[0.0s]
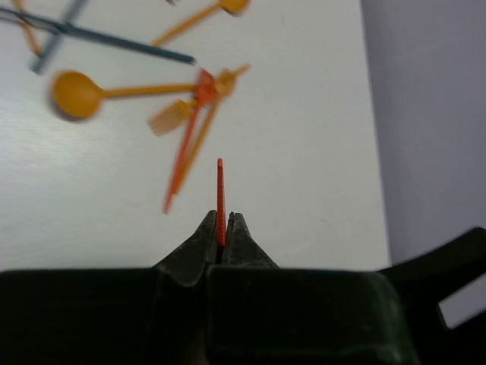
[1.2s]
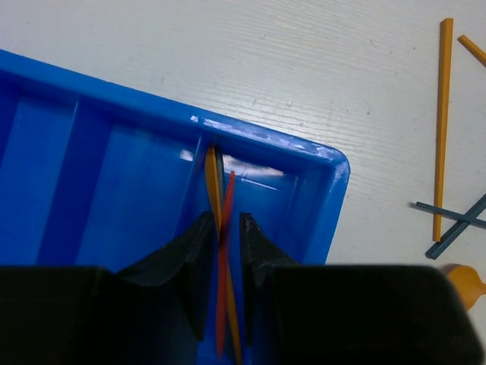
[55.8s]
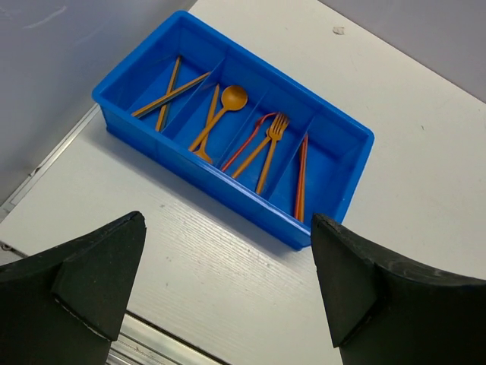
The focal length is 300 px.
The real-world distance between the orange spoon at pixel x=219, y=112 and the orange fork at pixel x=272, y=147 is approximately 10cm.
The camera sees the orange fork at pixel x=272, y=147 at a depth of 47cm.
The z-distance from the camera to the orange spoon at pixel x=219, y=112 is 47cm.
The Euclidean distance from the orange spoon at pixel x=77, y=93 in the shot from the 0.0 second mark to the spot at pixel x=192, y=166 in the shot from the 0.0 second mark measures 13cm.
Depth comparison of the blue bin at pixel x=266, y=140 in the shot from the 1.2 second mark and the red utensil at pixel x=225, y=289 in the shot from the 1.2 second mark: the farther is the red utensil.
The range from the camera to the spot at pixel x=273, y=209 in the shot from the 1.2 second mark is 25cm.
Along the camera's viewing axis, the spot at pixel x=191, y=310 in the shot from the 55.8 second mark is 38cm out.
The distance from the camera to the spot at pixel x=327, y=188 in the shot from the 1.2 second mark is 17cm.
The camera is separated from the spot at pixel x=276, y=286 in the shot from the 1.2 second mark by 3cm.
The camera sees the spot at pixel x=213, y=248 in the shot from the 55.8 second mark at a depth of 41cm.
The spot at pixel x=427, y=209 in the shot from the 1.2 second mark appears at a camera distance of 26cm.
